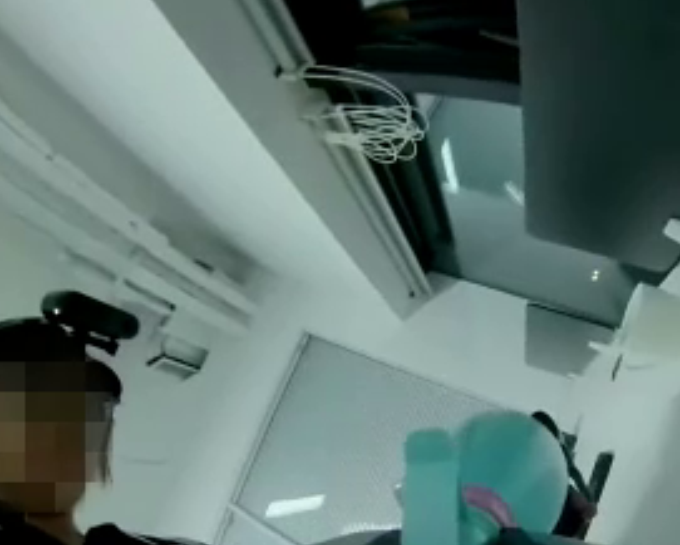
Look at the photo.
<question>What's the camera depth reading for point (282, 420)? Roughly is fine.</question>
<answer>approximately 7 feet</answer>
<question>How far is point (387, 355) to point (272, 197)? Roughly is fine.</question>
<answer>approximately 4 feet</answer>
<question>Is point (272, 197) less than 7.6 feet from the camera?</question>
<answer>yep</answer>
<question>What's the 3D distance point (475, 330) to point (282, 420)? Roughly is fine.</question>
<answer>approximately 4 feet</answer>
